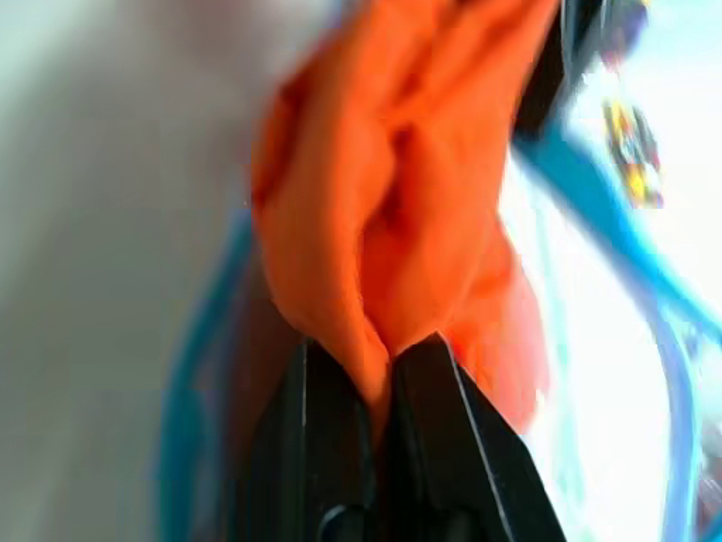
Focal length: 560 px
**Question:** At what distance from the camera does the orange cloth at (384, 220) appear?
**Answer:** 7.6 cm

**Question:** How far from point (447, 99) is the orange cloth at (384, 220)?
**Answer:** 2.3 cm

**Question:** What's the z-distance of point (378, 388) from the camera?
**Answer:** 6.8 cm

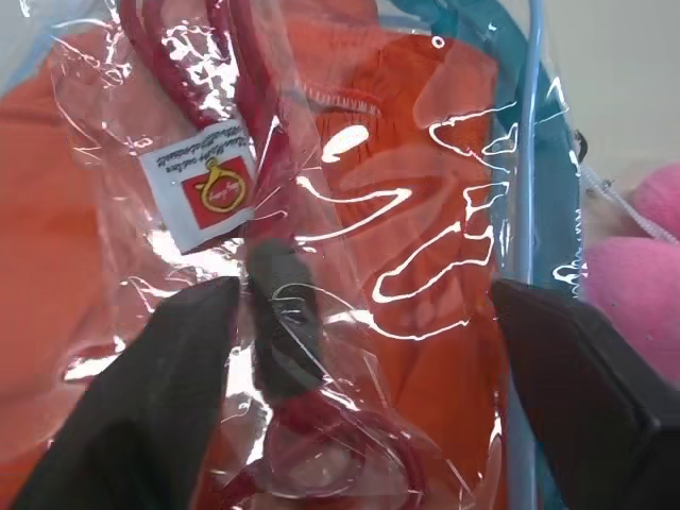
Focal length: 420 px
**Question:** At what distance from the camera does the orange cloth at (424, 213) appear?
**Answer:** 11.7 cm

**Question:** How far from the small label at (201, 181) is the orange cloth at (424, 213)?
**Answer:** 6.5 cm

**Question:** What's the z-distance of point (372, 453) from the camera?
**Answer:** 9.1 cm

